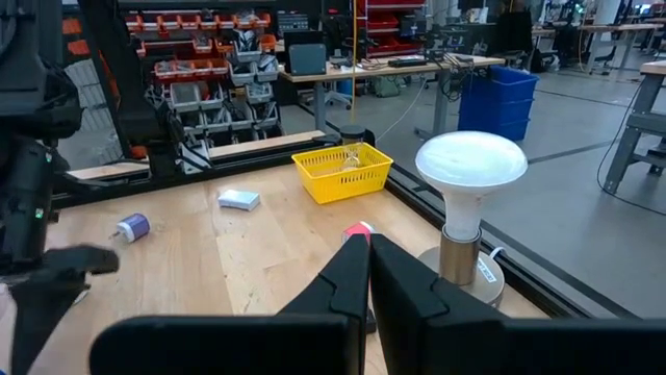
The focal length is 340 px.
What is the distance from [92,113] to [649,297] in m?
3.345

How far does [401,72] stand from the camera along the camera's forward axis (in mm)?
2384

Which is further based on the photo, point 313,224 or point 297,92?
point 297,92

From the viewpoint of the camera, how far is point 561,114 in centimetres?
375.2

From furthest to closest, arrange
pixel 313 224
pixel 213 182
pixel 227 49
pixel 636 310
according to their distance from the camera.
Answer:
pixel 227 49, pixel 636 310, pixel 213 182, pixel 313 224

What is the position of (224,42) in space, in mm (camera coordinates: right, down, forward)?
(-664, -886, 2022)

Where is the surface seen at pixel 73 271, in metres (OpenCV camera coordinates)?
(-0.215, 0.068, 0.274)

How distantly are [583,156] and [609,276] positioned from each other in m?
1.575

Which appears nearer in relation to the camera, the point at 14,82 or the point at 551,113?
the point at 14,82

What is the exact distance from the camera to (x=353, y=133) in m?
0.622

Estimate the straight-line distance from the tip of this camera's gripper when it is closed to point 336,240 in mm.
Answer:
378

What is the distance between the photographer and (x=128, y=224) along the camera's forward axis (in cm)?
48.3

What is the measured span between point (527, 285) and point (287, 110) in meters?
3.850

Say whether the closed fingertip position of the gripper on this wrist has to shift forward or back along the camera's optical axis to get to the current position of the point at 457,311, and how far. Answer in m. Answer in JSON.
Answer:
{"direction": "back", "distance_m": 0.051}

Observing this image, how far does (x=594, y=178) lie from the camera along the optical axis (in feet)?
7.725

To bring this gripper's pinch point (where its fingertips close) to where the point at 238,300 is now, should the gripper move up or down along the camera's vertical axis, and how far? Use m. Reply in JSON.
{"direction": "down", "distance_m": 0.109}

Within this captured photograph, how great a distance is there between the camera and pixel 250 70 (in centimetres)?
207.8

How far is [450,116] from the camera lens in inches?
138.00

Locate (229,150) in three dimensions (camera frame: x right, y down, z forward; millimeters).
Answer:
(-244, -89, 783)

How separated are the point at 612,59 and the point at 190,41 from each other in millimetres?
6114

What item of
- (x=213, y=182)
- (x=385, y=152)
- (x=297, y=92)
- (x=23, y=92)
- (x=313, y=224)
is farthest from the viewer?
(x=297, y=92)

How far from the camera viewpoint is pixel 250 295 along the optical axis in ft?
1.281

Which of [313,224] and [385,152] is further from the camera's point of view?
[385,152]

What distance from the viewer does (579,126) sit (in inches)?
131.64

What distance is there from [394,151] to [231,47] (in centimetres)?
147.8

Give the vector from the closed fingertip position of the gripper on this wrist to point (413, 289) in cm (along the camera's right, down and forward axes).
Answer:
(0.6, 0.2, -4.1)

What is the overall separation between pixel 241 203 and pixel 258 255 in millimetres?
132
